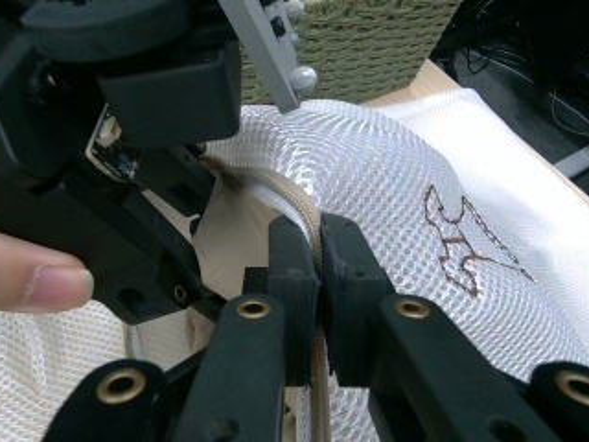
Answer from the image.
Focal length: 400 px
Tell me the distance from the camera to point x=440, y=293. [centimeters]
17.8 cm

For this image, determine the depth of point x=486, y=185. [centimeters]
36.3 cm

How far does point x=575, y=17 lie from the point of view of this shot in centimeters?
128.8 cm

Please identify which of point x=138, y=415 and point x=543, y=238 is nearest the camera.
point x=138, y=415

Can you tell how far point x=289, y=168 is from the camera in centimeters?
14.7 cm

